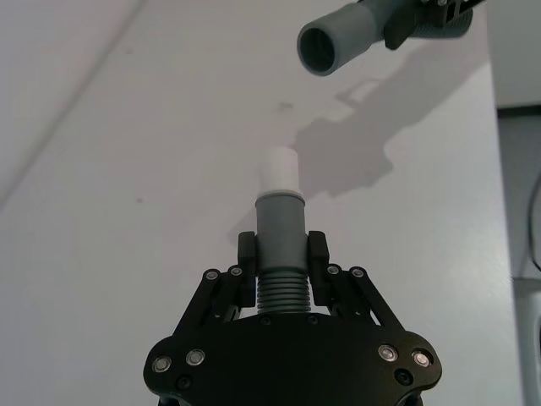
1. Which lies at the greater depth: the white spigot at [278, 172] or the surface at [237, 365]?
The white spigot at [278, 172], by depth.
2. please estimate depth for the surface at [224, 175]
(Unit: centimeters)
It's 35.2 centimeters away.
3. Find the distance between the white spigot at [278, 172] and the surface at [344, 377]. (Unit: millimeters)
Straight line: 107 millimeters.
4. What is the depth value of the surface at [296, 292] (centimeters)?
Approximately 15.1 centimeters.
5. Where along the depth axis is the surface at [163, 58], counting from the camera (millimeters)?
492 millimeters or so.
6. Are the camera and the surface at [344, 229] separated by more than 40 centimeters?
no
